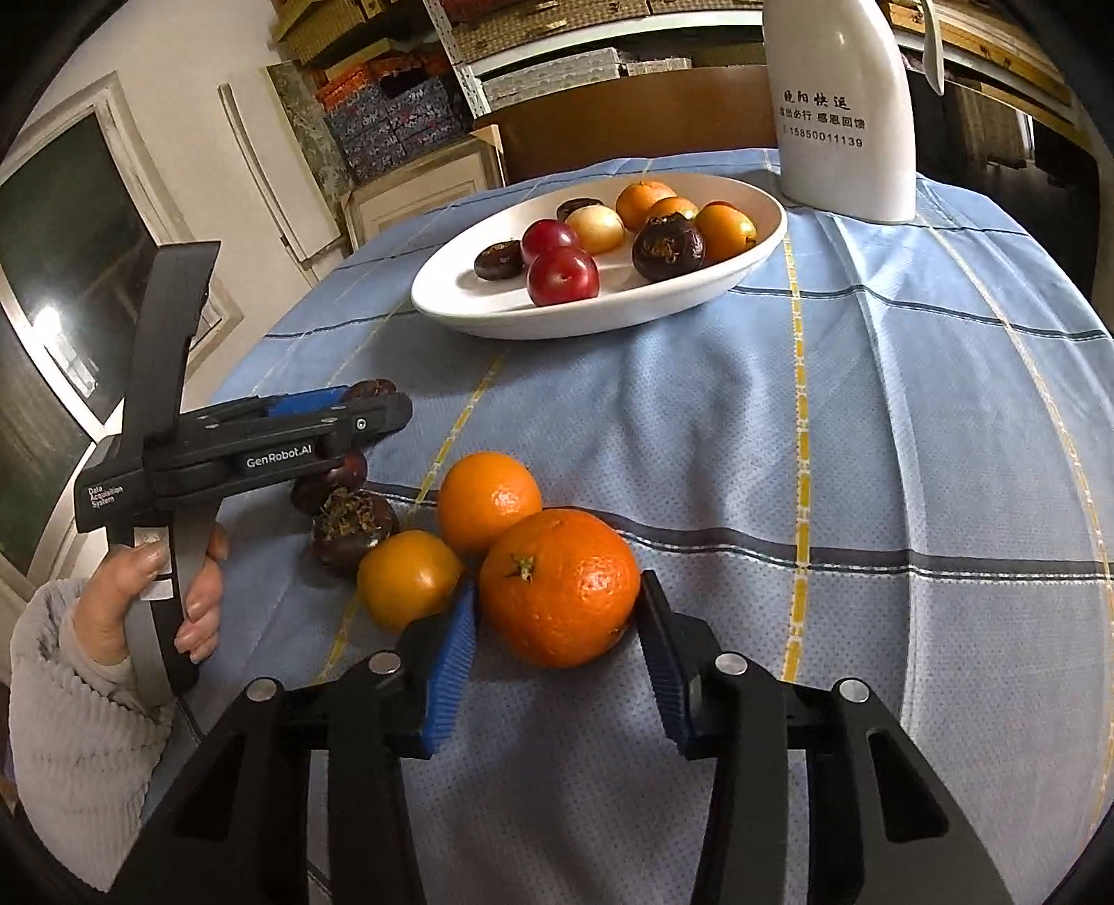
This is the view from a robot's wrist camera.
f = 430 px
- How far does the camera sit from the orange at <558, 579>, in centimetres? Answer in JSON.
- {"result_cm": 10}
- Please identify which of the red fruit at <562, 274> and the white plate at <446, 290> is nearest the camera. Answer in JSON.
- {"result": "red fruit"}
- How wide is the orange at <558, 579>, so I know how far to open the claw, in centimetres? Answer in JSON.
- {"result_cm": 4}
